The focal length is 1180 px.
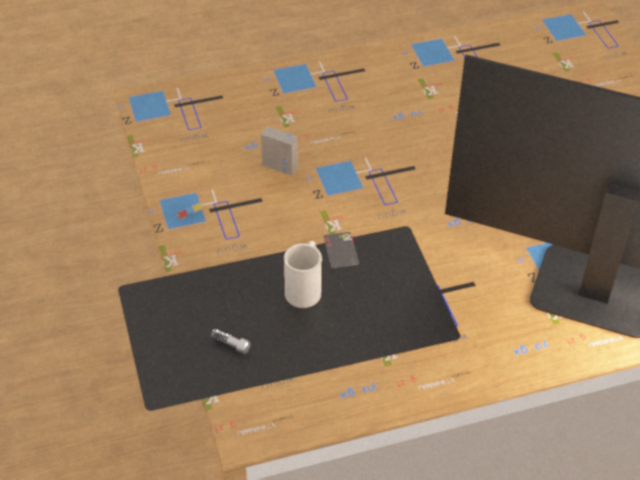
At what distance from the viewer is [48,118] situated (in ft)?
12.19

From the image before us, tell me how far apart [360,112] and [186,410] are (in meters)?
0.94

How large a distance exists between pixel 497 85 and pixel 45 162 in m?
1.99

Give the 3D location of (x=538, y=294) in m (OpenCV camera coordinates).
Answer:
(0.403, 0.100, 2.184)

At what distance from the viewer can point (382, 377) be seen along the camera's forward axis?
2.07 meters

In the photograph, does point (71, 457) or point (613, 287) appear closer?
point (613, 287)

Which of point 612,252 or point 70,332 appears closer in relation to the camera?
point 612,252

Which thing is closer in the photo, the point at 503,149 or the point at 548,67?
the point at 503,149

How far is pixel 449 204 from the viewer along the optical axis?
7.144 ft

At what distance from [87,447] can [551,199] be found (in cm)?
140.8

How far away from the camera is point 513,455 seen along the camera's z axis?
5.366 ft

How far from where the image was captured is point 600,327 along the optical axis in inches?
84.23

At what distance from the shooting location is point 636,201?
1972 mm

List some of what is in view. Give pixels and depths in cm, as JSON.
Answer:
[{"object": "box", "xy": [279, 151], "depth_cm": 236.6}, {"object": "mug", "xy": [303, 275], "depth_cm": 210.3}]

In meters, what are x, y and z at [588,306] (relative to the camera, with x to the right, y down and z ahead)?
(0.491, 0.122, 2.166)

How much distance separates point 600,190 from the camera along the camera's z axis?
2020 mm

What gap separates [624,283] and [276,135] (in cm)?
72.9

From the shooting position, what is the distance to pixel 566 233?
2.12 meters
